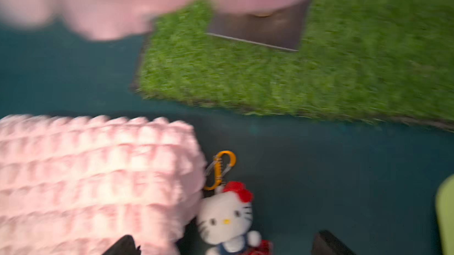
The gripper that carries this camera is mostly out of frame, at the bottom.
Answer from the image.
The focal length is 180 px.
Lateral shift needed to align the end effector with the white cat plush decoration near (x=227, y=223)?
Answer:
6 mm right
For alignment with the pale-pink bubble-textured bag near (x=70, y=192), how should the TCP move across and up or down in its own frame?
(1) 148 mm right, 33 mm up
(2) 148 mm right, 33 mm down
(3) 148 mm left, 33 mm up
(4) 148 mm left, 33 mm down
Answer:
4
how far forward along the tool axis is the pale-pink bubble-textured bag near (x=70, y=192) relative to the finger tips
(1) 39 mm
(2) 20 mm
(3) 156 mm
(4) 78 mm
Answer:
4
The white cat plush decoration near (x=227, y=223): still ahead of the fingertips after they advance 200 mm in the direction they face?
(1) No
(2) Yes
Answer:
1
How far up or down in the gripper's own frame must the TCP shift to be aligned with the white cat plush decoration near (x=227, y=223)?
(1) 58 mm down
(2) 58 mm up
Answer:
1
